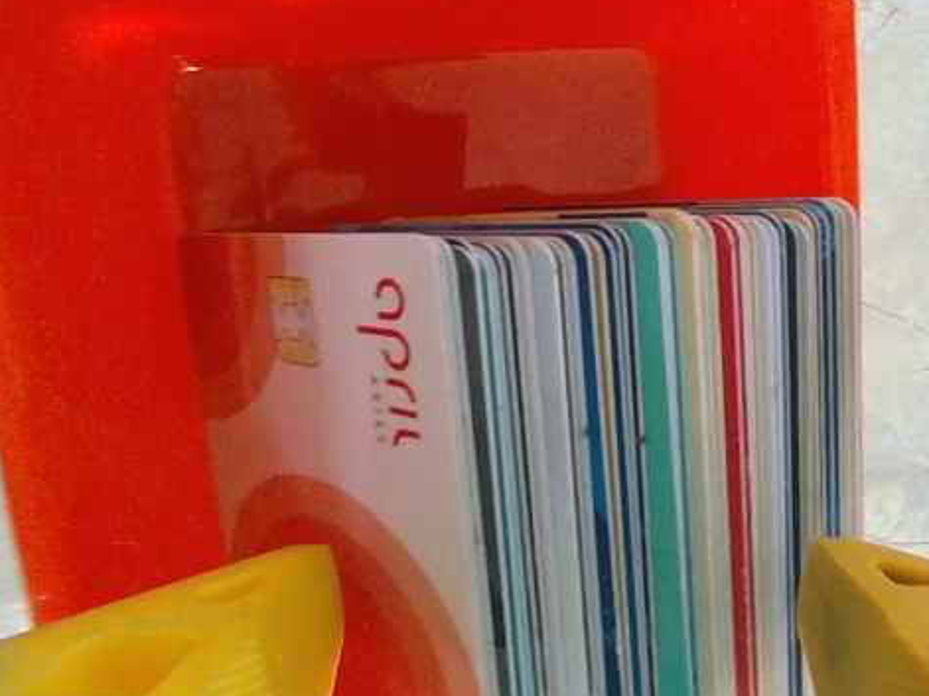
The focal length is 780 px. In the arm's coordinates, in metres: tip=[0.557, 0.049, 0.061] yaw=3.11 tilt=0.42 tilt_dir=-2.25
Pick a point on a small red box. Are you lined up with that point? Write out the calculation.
Small red box: pixel (113, 213)
Going straight down, the gripper lands at: (569, 586)
Offset right in the picture ≈ -0.054 m
Offset up in the picture ≈ 0.045 m
Picture right, in the arm's axes = (cos(yaw), sin(yaw)) = (cos(3.11), sin(3.11)) = (-1.000, 0.032)
Picture up, in the arm's axes = (-sin(yaw), cos(yaw)) = (-0.032, -1.000)
Move = offset right × picture right + offset up × picture up = -0.054 × (-1.000, 0.032) + 0.045 × (-0.032, -1.000) = (0.053, -0.047) m
Target = tip + move = (0.557, 0.049) + (0.053, -0.047) = (0.610, 0.002) m
Length of the move = √(0.053² + (-0.047)²) = 0.071 m
Lined up (within 0.02 m)? 0.071 ≥ 0.02, so no
